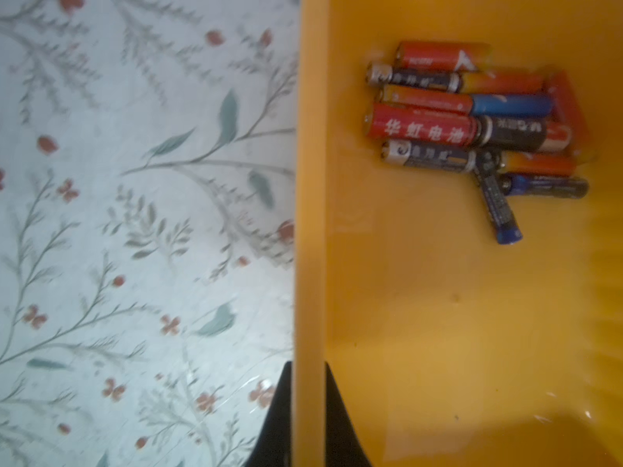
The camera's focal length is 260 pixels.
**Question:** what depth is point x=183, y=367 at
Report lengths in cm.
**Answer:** Roughly 16.1 centimeters from the viewpoint.

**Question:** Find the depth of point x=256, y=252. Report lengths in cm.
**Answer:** It's about 15.1 centimeters away.

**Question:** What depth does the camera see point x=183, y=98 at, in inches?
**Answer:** It's roughly 5.7 inches from the lens.

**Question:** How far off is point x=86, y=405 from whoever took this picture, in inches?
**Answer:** 6.5 inches or so.

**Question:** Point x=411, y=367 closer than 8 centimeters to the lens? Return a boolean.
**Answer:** False

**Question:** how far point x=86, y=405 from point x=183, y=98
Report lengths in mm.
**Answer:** That's roughly 190 millimeters.

